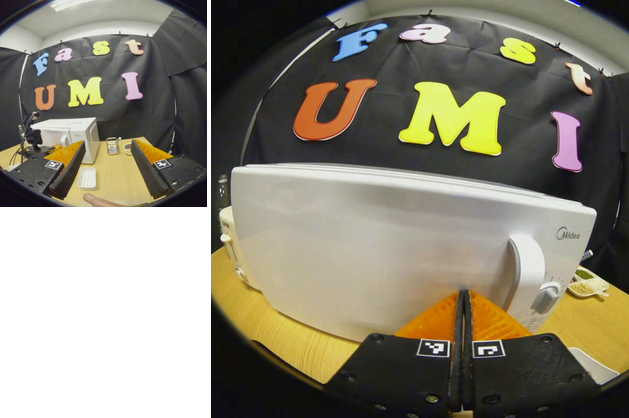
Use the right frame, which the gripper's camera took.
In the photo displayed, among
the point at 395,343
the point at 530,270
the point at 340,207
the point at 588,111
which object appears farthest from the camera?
the point at 588,111

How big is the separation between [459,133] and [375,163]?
28.5cm

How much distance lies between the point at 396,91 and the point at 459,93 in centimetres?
21.6

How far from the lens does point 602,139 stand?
1.452 feet

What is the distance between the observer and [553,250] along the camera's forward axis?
0.122 metres

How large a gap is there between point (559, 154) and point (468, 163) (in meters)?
0.335

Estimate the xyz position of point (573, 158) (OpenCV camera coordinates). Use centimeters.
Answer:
(53.4, -22.0, 47.6)

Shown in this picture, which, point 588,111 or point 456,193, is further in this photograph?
point 588,111

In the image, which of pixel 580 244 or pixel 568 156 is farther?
pixel 568 156

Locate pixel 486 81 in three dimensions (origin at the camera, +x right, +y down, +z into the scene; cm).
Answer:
(20.6, -55.0, 50.9)

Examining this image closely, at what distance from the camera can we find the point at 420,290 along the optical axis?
0.133 metres

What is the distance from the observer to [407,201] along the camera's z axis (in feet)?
0.382

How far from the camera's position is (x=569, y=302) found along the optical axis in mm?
247

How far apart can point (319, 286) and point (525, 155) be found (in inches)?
25.12

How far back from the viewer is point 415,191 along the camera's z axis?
115 mm

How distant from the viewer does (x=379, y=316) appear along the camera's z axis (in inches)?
5.69

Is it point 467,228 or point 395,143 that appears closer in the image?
point 467,228

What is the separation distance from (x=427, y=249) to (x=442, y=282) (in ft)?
0.109

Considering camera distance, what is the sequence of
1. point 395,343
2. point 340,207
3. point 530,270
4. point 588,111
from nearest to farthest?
point 395,343 → point 530,270 → point 340,207 → point 588,111

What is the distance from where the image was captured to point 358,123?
52.4cm

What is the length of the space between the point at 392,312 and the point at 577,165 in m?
0.737

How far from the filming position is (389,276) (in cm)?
13.1

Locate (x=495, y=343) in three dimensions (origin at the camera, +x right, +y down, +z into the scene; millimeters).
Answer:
(29, 71, 58)
